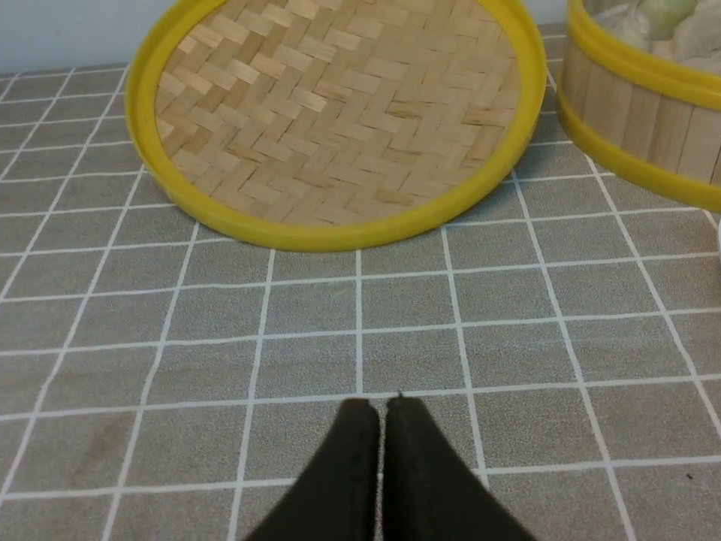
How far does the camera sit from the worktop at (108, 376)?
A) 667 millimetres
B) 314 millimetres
B
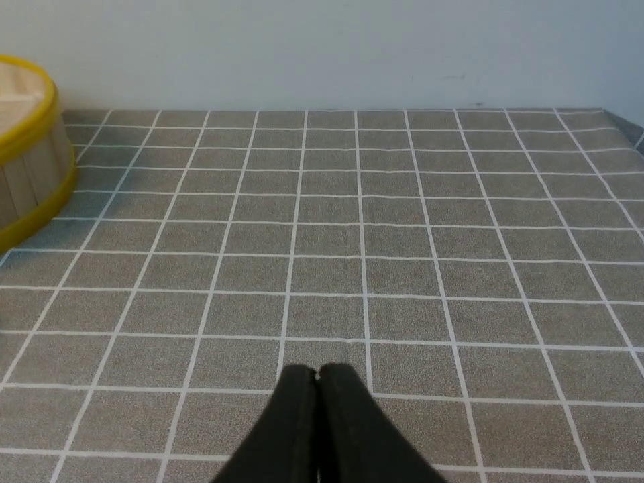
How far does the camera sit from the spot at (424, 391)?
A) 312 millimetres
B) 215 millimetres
A
